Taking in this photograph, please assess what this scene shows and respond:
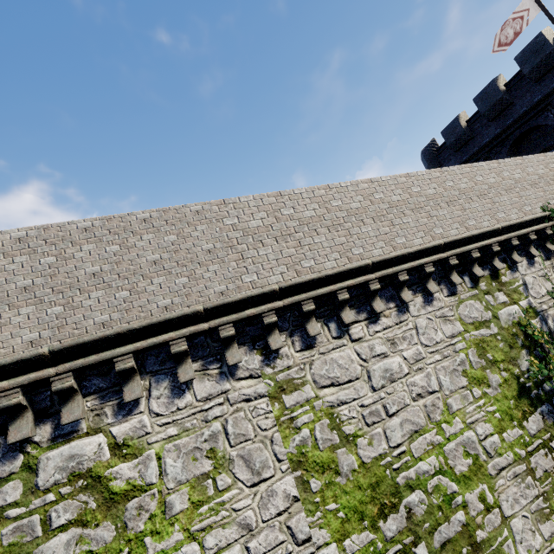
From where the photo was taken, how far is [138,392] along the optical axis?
17.3 ft

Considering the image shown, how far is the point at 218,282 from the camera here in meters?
6.09

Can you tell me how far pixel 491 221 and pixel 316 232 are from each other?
21.0ft

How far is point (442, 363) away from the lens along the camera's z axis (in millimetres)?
7465

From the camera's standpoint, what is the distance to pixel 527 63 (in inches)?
579

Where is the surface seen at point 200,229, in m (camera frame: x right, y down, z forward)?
(-1.77, -1.09, 6.38)

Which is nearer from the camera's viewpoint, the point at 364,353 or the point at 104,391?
the point at 104,391

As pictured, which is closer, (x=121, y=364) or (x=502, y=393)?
(x=121, y=364)

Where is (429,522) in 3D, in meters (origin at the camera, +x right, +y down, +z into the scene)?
(3.34, 5.37, 6.06)

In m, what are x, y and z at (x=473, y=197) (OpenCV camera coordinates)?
(6.63, -2.67, 9.32)

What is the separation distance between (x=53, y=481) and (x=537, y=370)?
11608mm

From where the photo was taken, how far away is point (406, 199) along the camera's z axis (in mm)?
8453

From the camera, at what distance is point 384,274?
24.3 feet

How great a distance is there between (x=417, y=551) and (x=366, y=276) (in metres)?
5.98

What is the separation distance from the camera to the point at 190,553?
487cm

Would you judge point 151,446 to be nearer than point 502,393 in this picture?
Yes

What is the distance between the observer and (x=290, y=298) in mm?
6516

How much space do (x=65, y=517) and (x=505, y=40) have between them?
96.4ft

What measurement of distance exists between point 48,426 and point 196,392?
253 cm

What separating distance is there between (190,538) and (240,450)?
1.55 meters

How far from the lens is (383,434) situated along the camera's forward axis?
643cm
